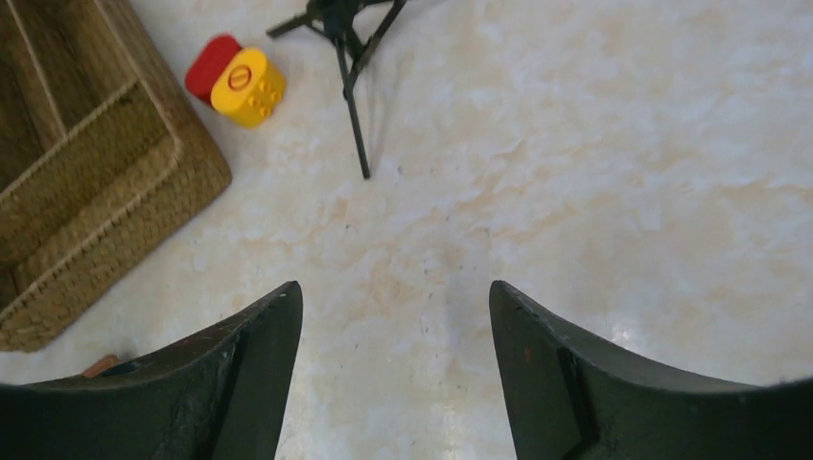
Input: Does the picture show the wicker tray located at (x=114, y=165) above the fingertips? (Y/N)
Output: Y
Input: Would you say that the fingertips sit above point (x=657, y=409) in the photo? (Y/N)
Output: Y
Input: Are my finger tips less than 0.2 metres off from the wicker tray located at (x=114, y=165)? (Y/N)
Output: N
